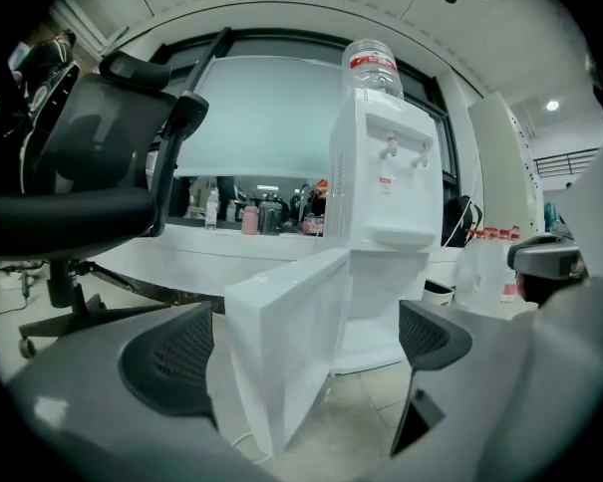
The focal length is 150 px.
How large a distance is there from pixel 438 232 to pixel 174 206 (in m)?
1.401

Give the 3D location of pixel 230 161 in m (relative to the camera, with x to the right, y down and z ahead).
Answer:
(-0.463, -0.510, 0.855)

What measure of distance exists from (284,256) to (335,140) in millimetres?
476

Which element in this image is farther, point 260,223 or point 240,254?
point 260,223

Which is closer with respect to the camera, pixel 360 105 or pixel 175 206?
pixel 360 105

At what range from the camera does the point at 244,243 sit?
1.966ft

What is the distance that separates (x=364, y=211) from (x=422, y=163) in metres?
0.228

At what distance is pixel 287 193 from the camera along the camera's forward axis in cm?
96.0

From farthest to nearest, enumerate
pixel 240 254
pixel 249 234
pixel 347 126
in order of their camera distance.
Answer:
pixel 249 234
pixel 240 254
pixel 347 126

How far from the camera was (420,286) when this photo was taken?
1.275 ft

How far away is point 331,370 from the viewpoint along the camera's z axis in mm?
342

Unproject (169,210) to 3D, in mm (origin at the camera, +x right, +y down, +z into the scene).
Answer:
(-922, -203, 852)

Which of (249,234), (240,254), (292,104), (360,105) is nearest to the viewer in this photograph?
(360,105)

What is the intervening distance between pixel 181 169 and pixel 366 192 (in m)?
1.142

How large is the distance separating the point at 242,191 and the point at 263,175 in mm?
178

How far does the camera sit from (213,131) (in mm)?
806

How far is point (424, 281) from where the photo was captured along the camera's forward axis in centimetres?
38.4

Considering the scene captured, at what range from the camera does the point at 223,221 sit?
34.02 inches

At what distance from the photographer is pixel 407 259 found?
370mm

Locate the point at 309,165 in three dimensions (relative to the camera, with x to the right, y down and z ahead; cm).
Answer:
(5.0, -49.6, 92.1)

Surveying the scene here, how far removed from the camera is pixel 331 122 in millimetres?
894

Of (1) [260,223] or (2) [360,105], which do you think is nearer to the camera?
(2) [360,105]

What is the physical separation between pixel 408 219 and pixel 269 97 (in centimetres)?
121.1
